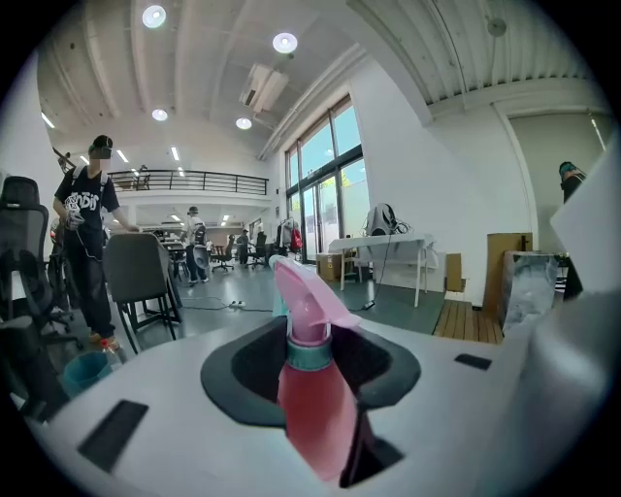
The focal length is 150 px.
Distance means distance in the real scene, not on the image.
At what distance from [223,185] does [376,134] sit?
5221 mm

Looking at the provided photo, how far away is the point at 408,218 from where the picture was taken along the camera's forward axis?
196.1 cm

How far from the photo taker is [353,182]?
312.0 cm

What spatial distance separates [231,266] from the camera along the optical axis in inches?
169.64

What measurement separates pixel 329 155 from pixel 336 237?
2242 millimetres

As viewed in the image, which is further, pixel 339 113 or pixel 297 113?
pixel 297 113

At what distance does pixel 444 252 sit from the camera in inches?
57.07

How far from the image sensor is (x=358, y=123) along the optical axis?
7.853ft

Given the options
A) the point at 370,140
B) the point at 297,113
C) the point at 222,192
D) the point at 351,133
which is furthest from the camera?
the point at 222,192

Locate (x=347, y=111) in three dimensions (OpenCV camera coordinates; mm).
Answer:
(1009, -3451, 2897)

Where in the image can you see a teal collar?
(310, 356)

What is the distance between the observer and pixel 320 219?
161.16 inches

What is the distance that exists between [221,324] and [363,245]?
1791mm

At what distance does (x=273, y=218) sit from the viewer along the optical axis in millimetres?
5705

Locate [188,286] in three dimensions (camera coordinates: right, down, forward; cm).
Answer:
(-236.4, 82.6, 234.6)

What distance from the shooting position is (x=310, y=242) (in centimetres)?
445.1

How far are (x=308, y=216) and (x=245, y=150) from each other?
13.337 ft

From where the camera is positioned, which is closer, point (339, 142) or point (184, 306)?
point (184, 306)
